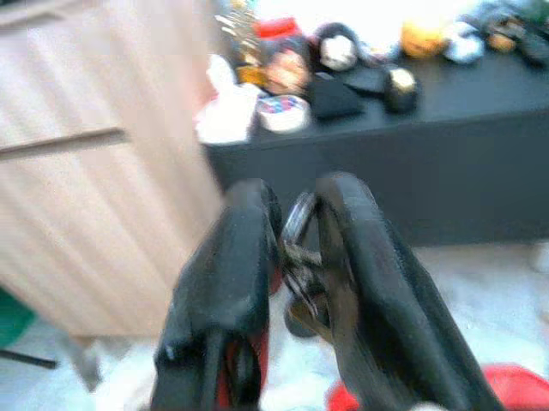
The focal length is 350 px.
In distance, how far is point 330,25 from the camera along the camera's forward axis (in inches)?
32.94

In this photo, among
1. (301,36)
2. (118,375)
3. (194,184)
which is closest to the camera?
(194,184)

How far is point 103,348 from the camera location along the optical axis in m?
1.073

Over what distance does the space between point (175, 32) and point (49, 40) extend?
30.1cm

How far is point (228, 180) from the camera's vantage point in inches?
28.68

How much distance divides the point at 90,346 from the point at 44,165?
2.175ft

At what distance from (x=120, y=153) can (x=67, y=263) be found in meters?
0.361

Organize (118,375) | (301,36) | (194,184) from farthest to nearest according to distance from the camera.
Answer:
(118,375) > (301,36) > (194,184)

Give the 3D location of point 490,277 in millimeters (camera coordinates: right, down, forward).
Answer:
(585, 208, 934)

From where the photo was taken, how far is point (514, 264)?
94.7cm

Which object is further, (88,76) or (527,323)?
(527,323)

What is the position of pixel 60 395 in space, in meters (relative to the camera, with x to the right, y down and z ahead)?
(-0.603, 0.551, 0.985)

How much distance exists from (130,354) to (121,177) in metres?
0.722

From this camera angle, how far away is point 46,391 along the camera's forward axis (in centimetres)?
100.6

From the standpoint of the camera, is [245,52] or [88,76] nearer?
[88,76]

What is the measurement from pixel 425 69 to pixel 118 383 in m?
1.119

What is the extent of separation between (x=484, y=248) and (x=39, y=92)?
110.8cm

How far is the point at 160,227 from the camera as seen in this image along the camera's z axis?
0.605 metres

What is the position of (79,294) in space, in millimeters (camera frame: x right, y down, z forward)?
(-451, 219, 806)

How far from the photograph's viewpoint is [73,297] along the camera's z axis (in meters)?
0.818

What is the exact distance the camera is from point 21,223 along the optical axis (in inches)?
25.47

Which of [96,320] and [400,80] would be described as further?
[96,320]

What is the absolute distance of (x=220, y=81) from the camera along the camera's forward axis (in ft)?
2.207
